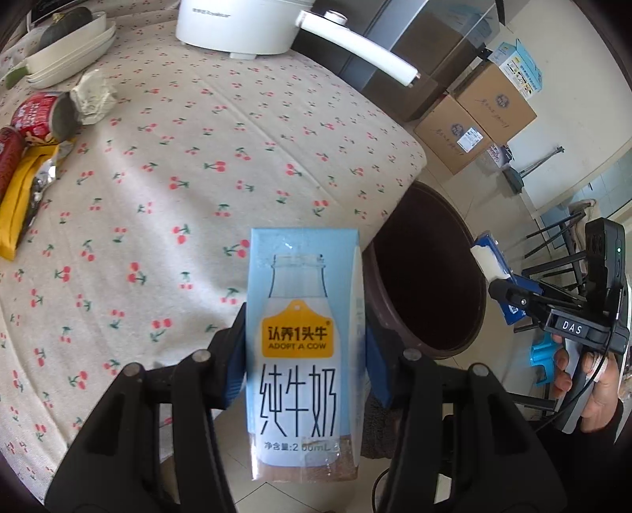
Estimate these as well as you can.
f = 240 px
Measured from the camera, the pale blue milk carton at [302, 339] is 88 mm away.
Between the point at [498, 133] and the point at [372, 171], the one more in the foreground is the point at [372, 171].
Of the point at [406, 218] and the point at [221, 278], the camera is farther from the point at [406, 218].
The vector from the point at [392, 438] to the pale blue milk carton at [302, 339] has a length of 435 mm.
As for the point at [392, 438] and the point at [422, 119], the farther away is the point at [422, 119].
Looking through the camera, the point at [475, 246] is about 181 mm away.
The point at [406, 218] and the point at [372, 171] sit about 189 mm from each other.
